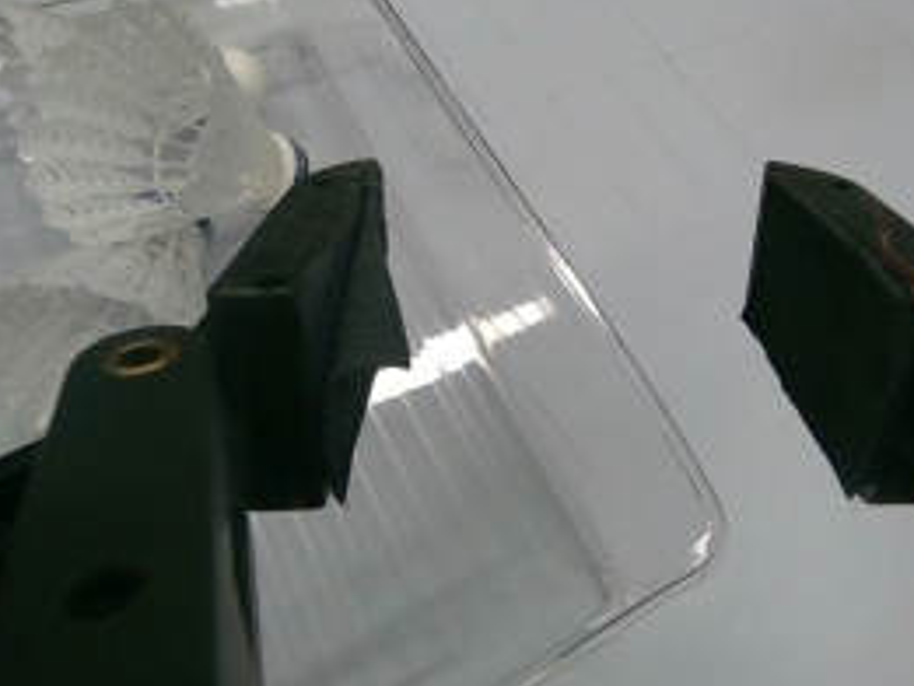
What's the actual width across the white shuttlecock seen at (148, 148)?
0.058 metres.

